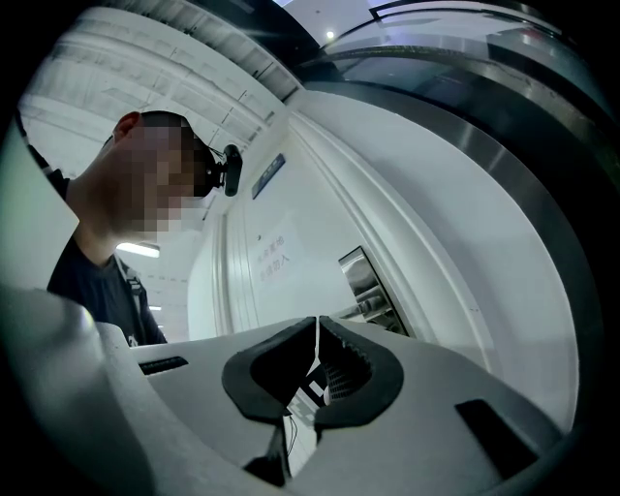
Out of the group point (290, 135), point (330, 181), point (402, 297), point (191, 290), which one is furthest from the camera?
point (191, 290)

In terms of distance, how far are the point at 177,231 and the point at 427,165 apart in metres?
2.295

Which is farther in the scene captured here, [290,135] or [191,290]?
[191,290]

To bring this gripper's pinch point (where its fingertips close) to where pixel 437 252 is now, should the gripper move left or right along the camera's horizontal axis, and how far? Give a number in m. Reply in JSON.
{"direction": "right", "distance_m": 0.207}

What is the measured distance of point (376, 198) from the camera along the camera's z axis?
28.7 cm

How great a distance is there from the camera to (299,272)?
1.441ft

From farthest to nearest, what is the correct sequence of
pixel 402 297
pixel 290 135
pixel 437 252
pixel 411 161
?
1. pixel 290 135
2. pixel 411 161
3. pixel 402 297
4. pixel 437 252

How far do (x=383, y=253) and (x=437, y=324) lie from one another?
0.529 ft

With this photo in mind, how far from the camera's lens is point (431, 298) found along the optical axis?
0.641 feet

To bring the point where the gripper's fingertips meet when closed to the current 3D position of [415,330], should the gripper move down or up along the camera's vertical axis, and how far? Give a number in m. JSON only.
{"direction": "down", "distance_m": 0.098}

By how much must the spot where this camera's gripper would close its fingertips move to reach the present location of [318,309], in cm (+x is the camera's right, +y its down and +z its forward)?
(2.0, 11.7, 26.6)

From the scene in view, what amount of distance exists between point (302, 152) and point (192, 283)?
5.681 ft

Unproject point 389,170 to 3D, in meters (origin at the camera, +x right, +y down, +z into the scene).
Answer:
(0.179, -0.176, 0.298)

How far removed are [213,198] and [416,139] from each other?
1817 mm

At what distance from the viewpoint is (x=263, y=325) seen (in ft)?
1.648

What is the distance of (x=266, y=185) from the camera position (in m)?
0.703

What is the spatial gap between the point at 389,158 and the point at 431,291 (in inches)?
12.11

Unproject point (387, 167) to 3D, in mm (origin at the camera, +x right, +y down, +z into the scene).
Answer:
(178, -188, 302)

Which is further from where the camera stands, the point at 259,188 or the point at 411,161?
the point at 259,188

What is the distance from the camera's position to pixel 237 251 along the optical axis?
754 millimetres

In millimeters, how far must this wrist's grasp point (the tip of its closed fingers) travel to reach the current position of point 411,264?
217

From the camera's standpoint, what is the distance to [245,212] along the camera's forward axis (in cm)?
79.3

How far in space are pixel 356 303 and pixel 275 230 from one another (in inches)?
15.91

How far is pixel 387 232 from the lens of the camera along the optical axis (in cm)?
26.8

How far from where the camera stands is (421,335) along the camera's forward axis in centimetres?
19.6

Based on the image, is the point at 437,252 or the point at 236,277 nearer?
the point at 437,252

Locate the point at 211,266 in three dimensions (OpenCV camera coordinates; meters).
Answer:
(-0.660, 0.136, 0.835)
